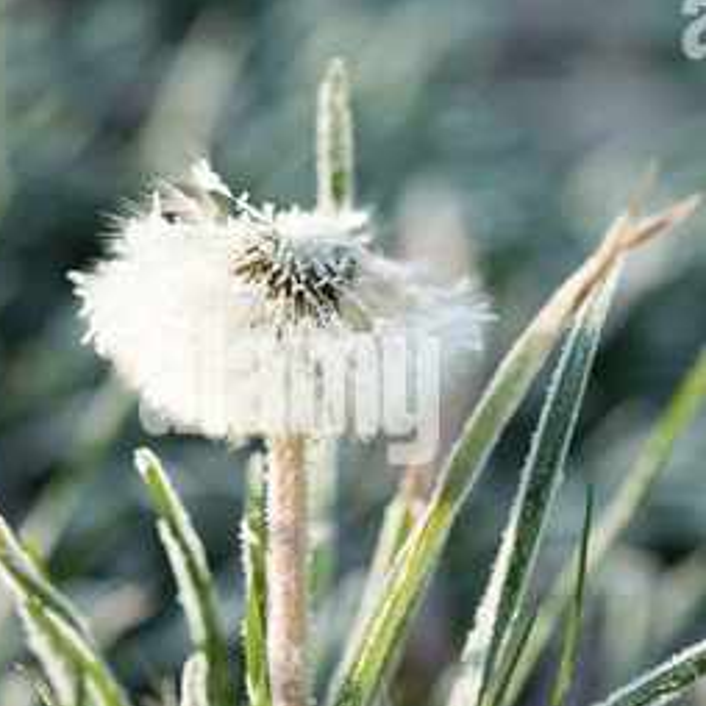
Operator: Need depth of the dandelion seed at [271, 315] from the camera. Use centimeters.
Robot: 18.9
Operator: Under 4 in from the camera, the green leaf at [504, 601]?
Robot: Nope
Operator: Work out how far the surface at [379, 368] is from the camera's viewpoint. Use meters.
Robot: 0.189
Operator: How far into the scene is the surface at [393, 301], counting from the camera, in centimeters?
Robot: 19.8
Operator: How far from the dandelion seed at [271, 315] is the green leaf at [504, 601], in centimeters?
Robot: 3.9
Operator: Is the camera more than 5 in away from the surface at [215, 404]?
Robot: Yep
